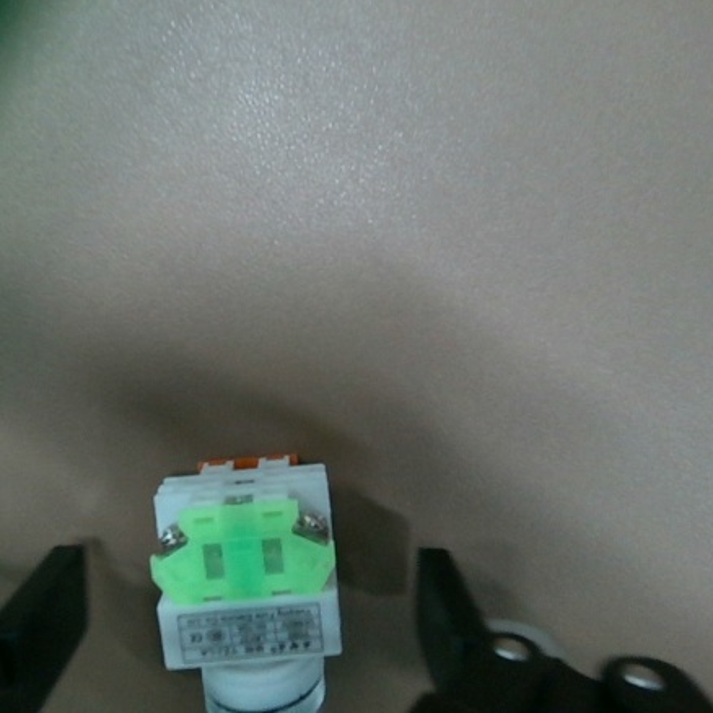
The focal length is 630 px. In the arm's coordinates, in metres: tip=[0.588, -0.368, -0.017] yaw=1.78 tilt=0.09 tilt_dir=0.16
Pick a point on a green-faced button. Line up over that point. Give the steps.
Green-faced button: at (244, 580)
Spot straight below the gripper: (252, 567)
Offset right in the image ~ 0.001 m
Offset up in the image ~ 0.014 m, ignoring height (the point only appears below the landing spot because of the viewpoint)
Image right, in the arm's axes = (cos(yaw), sin(yaw)) = (cos(1.78), sin(1.78)) = (-0.208, 0.978)
Image up, in the arm's axes = (-sin(yaw), cos(yaw)) = (-0.978, -0.208)
Move = offset right * image right + offset up * image up = 0.001 * (-0.208, 0.978) + 0.014 * (-0.978, -0.208) = (-0.014, -0.002) m
Target = tip + move = (0.588, -0.368) + (-0.014, -0.002) = (0.574, -0.370) m
Length of the move = sqrt((-0.014)**2 + (-0.002)**2) = 0.014 m
Lined up before the move (within 0.02 m)? 0.014 < 0.02, so yes
